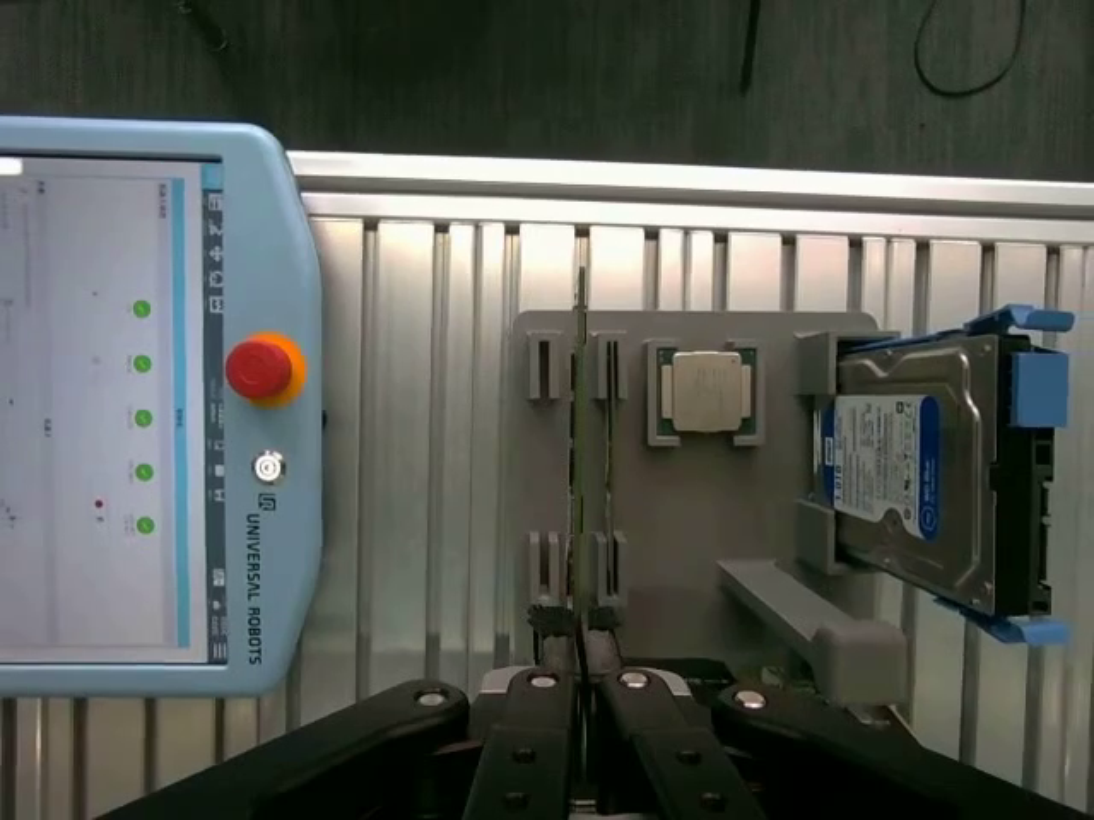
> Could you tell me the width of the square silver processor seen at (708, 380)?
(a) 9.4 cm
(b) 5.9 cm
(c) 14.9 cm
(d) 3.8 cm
(d)
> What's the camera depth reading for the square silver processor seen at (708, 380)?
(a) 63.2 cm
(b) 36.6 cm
(b)
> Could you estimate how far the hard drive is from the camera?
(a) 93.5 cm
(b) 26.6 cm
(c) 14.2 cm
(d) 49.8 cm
(b)
